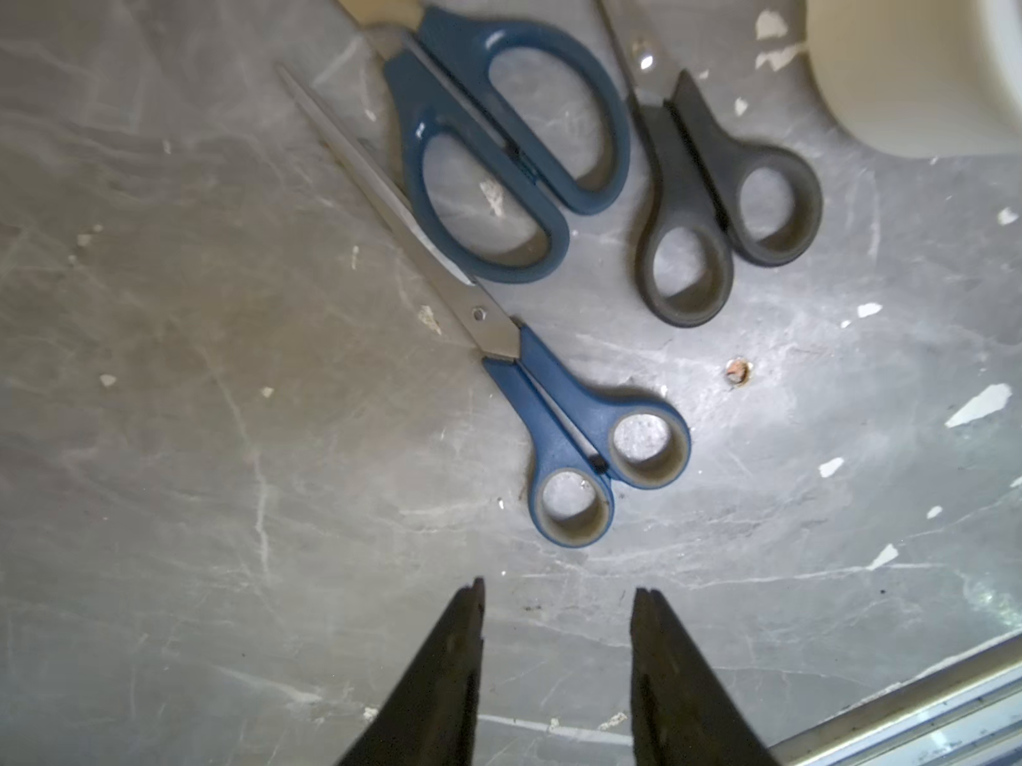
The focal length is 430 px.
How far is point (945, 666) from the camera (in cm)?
20.8
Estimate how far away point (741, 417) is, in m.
0.162
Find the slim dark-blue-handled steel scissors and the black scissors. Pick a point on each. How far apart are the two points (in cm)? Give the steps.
Slim dark-blue-handled steel scissors: pixel (453, 43), depth ≈ 11.7 cm
Black scissors: pixel (704, 163), depth ≈ 13.0 cm
Gap in the image plane ≈ 7.7 cm
Depth gap = 13.0 - 11.7 = 1.3 cm
Distance = sqrt(gap in the image plane^2 + depth gap^2) = sqrt(7.7^2 + 1.3^2) = 7.8 cm
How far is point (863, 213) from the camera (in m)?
0.145
